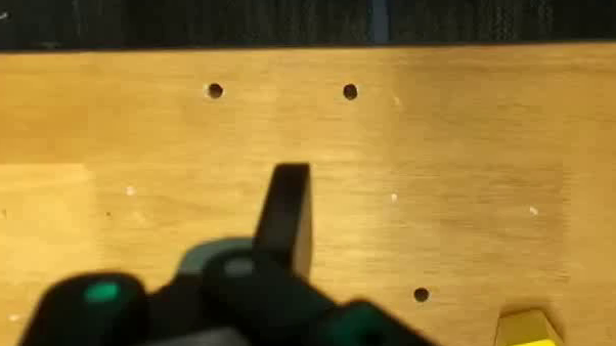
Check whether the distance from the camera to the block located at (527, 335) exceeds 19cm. Yes
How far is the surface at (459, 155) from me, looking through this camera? 43.4cm
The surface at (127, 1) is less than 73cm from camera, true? No
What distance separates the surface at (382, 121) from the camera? 43.7cm
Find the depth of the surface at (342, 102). 43.9cm
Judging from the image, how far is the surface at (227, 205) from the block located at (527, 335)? 19.3cm
